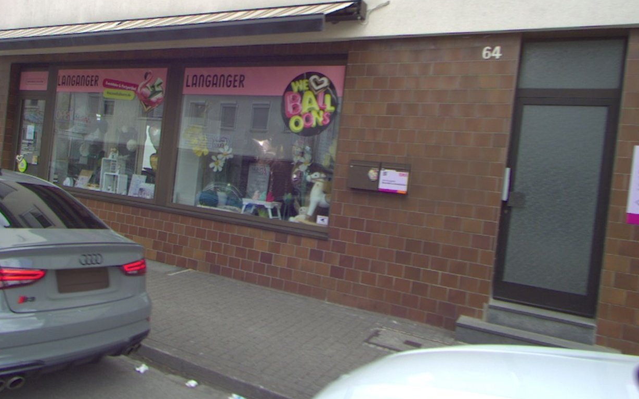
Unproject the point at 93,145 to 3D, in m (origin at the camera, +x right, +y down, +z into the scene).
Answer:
(-5.25, -1.22, 11.40)

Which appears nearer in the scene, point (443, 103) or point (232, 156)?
point (443, 103)

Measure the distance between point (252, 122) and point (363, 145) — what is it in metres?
9.47

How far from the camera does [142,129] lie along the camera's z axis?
8.64m

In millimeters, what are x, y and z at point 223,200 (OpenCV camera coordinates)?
(-1508, 20, 7930)

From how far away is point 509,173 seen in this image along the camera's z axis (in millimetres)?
5649

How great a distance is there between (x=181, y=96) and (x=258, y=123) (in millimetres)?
7649

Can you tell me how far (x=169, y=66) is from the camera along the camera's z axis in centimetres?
759

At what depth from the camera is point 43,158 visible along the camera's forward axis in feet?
28.8

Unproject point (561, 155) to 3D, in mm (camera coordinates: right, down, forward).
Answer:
(2459, -437, 5626)

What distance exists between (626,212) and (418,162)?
1.97 m

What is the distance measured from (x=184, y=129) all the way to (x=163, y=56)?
1.13 meters

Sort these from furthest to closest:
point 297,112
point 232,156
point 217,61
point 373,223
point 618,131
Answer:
point 232,156 → point 217,61 → point 297,112 → point 373,223 → point 618,131

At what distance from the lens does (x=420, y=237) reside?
233 inches

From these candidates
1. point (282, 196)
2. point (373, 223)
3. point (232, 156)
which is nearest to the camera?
point (373, 223)

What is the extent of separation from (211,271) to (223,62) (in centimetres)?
287

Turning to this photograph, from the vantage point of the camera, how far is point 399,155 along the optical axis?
19.9 feet

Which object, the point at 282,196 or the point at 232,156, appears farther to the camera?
the point at 282,196

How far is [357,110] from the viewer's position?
624cm

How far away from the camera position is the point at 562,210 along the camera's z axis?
18.4 feet

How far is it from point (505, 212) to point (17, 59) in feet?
28.4

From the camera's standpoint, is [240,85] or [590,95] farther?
[240,85]

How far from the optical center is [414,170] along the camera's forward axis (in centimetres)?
585
